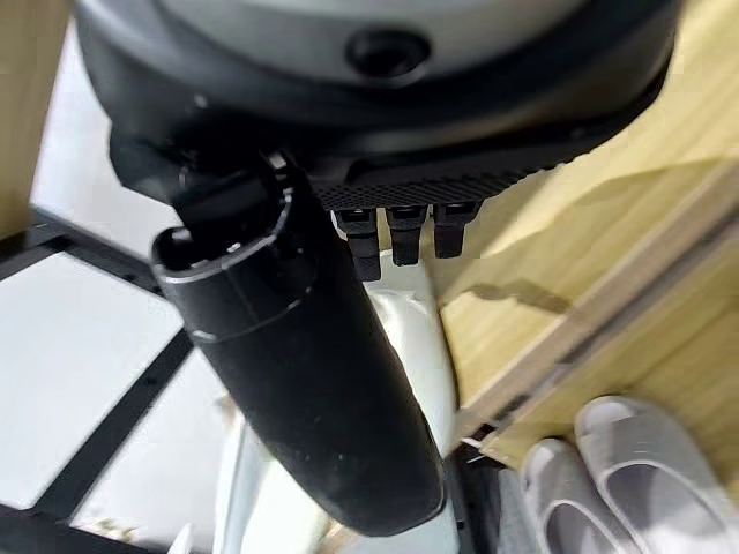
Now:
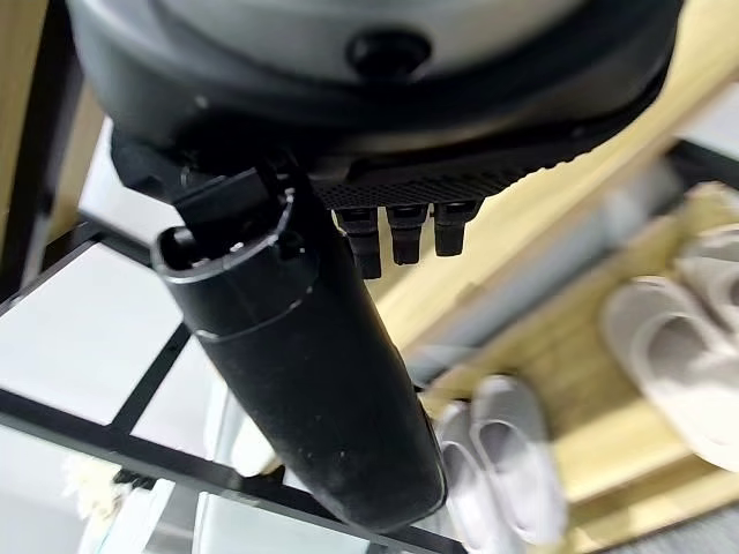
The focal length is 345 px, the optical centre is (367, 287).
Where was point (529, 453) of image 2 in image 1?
[702, 506]
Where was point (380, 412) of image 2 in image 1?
on the gripper
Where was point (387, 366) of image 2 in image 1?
on the gripper
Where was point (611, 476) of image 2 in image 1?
out of view
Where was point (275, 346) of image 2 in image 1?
on the gripper
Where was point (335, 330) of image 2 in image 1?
on the gripper
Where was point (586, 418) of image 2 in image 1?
out of view
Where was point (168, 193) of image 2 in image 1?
on the gripper
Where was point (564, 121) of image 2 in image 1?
on the gripper
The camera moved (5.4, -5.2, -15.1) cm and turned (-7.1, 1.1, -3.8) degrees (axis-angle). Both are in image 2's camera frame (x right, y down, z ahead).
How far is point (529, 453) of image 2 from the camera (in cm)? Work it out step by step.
In image 1: (702, 506)
Lens distortion: too large to triangulate
Estimated depth ~ 47.2 cm
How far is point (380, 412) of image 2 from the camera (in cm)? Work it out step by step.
In image 1: it moves with the camera, so can't triangulate
Estimated depth ~ 7.4 cm
